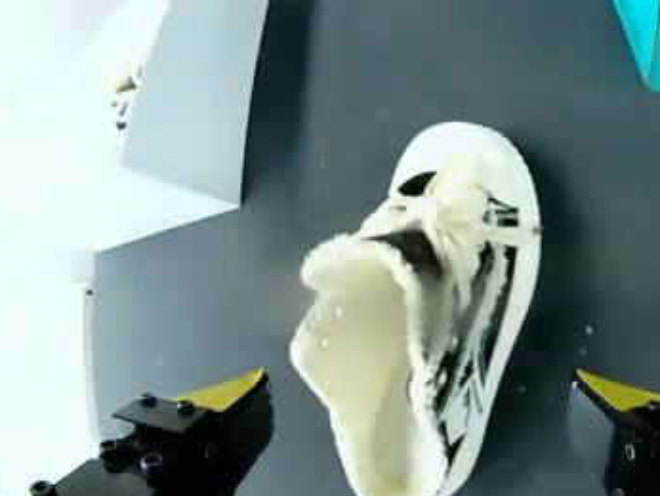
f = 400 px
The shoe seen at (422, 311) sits 6.0 inches from the camera.
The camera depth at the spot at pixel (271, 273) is 14.2 inches.
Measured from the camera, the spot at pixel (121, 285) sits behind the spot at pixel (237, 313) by 6.4 inches.
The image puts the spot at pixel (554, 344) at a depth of 8.6 inches.
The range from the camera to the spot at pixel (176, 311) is 17.5 inches.
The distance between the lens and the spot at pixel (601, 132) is 8.5 inches.
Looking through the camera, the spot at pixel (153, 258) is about 19.3 inches away.
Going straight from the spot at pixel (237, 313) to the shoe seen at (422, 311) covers 10.4 inches.
